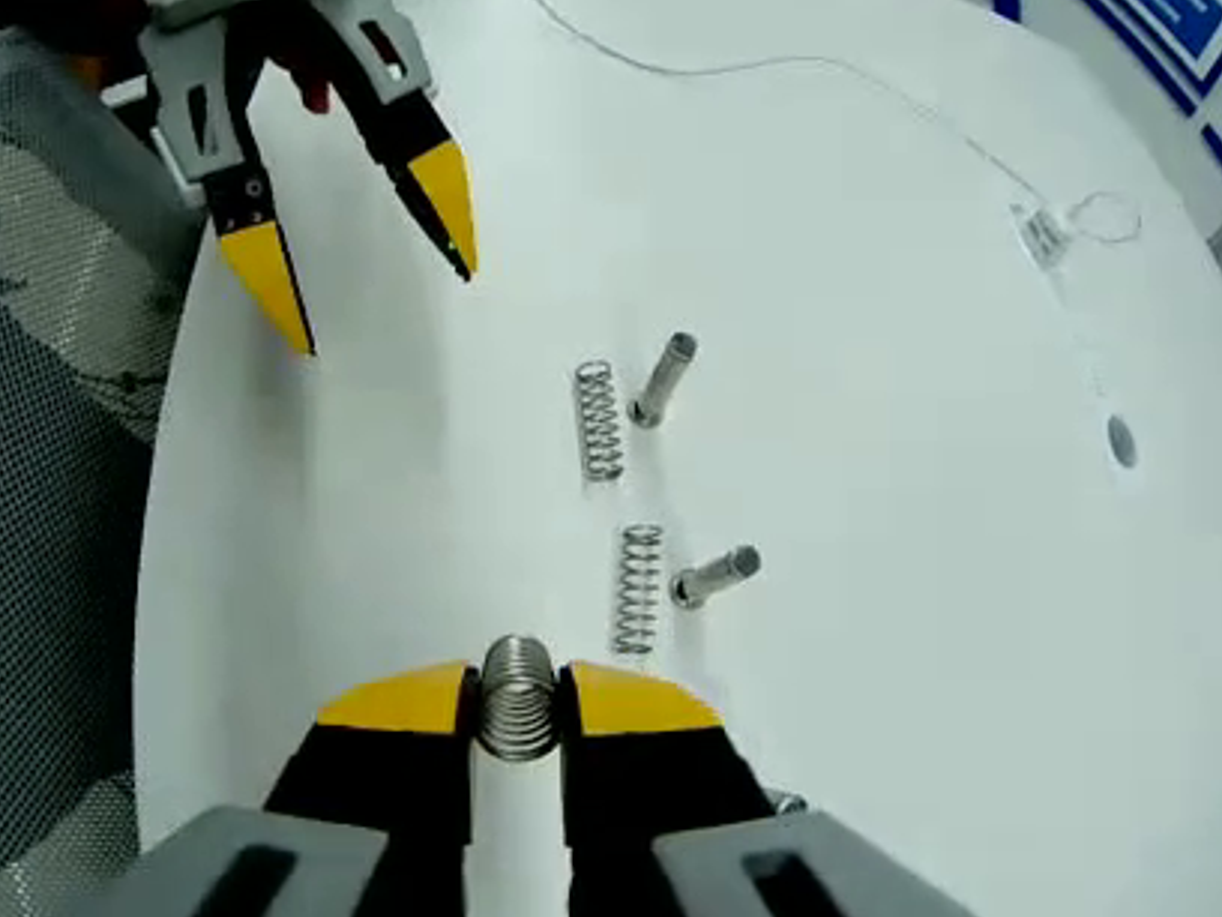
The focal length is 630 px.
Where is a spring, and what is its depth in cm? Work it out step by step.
Position in the image: (600, 421)
Edges: (592, 360), (605, 480)
Apparent size = sqrt((605 - 592)^2 + (480 - 360)^2) = 121 px
Real size: about 5.5 cm
Distance from the camera = focal length * real size / apparent size = 630 * 5.5 / 121 = 28.6 cm
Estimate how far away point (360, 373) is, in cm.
27.8
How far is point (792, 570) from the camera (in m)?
0.248
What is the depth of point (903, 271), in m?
0.341
